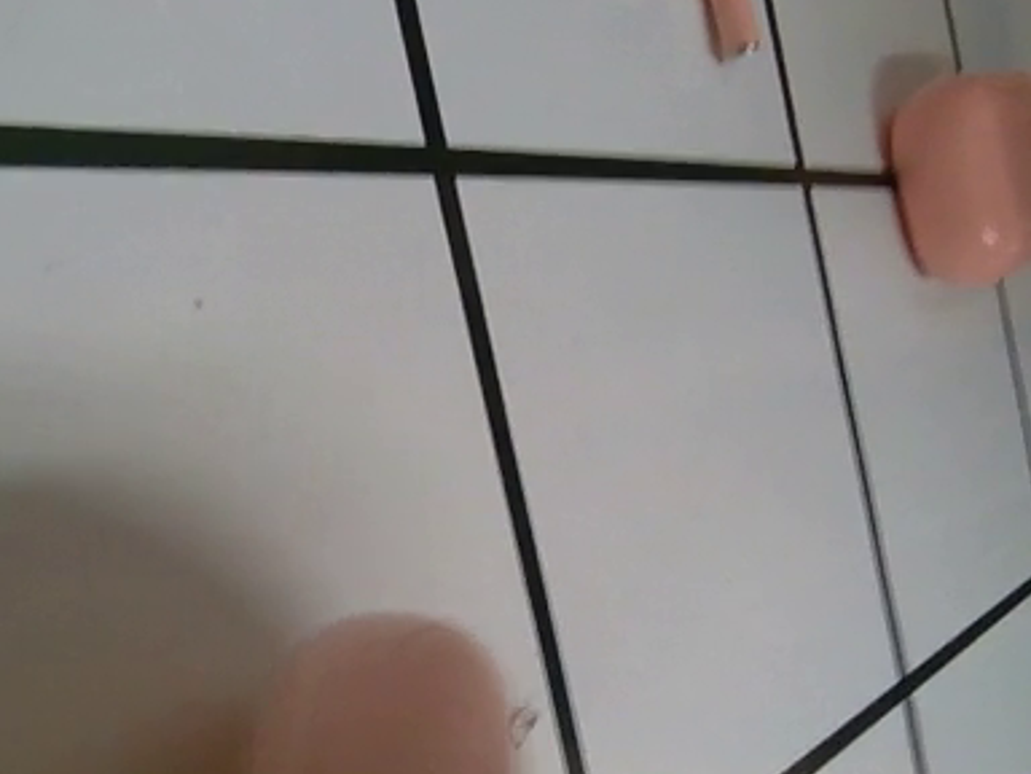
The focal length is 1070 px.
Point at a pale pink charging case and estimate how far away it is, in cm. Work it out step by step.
Position in the image: (975, 157)
Edge pixels: (963, 77), (998, 278)
Span in pixels = sqrt((998 - 963)**2 + (278 - 77)**2) = 204 px
True span ~ 4.2 cm
Distance = focal length * true span / span in pixels = 1070 * 4.2 / 204 = 22.0 cm
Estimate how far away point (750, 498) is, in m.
0.174
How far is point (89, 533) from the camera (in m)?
0.096
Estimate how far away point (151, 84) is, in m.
0.104
